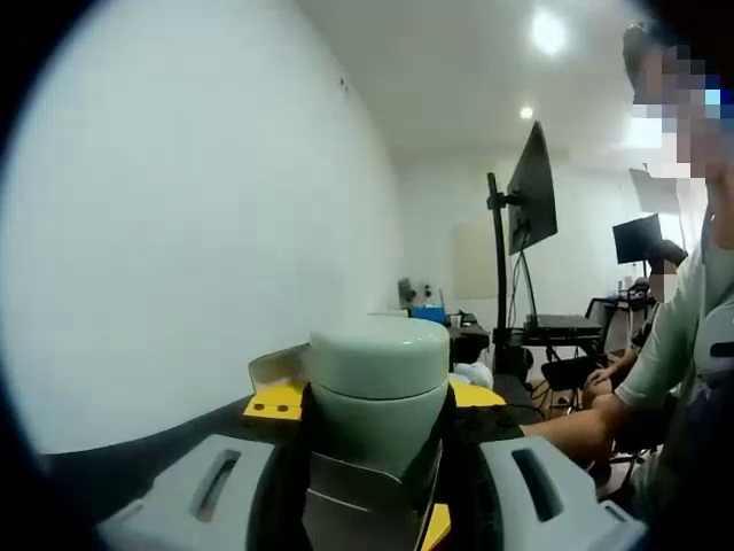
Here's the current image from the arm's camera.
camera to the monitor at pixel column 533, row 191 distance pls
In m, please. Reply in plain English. Relative to the camera, the monitor at pixel column 533, row 191 sits at a depth of 0.614 m.
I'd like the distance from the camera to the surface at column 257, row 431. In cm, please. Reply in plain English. From the viewpoint of this photo, the surface at column 257, row 431 is 6.2 cm away.
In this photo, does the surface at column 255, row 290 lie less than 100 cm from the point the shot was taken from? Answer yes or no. yes
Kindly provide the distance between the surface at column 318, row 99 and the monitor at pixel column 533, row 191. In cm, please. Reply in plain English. The 3D distance between the surface at column 318, row 99 and the monitor at pixel column 533, row 191 comes to 103.0 cm.
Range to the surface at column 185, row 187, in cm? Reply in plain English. Along the camera's viewing axis, the surface at column 185, row 187 is 38.0 cm out.
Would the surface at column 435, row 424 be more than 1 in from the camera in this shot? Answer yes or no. yes
